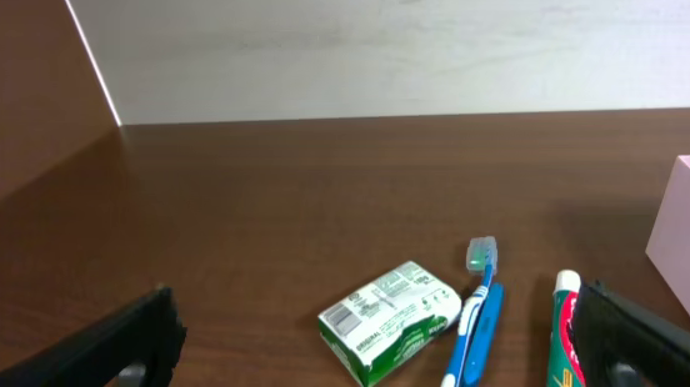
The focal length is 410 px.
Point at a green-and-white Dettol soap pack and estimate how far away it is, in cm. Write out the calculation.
Pixel: (388, 318)
Edges: (338, 356), (439, 281)
Size in the image = √((439 − 338)² + (356 − 281)²) = 126 px
Physical size ≈ 8.5 cm
Distance from the camera = focal length × physical size ÷ size in the image = 410 × 8.5 ÷ 126 = 27.7 cm
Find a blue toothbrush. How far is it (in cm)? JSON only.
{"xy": [483, 250], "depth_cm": 33.4}
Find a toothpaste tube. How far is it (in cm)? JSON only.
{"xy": [563, 367], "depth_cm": 23.8}
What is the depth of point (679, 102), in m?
0.572
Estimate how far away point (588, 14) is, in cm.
53.2
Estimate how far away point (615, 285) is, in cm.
30.9
